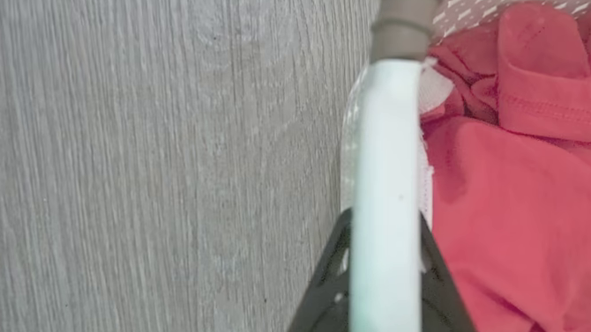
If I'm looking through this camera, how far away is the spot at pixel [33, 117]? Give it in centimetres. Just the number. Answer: 22.5
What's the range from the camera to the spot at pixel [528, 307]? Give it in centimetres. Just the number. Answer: 16.1
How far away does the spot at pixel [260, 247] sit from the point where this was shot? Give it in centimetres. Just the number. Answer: 23.6
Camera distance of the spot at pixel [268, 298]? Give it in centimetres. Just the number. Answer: 23.8
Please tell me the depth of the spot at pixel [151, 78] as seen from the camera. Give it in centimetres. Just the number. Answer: 22.7
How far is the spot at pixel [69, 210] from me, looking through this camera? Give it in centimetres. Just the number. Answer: 22.9
